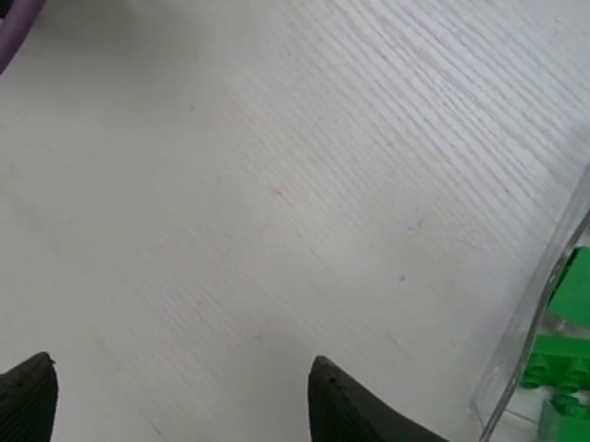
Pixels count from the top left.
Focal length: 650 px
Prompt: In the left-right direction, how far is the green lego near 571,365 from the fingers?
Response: Right by 16.5 centimeters

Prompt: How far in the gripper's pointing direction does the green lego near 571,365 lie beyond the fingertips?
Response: 7.3 centimeters

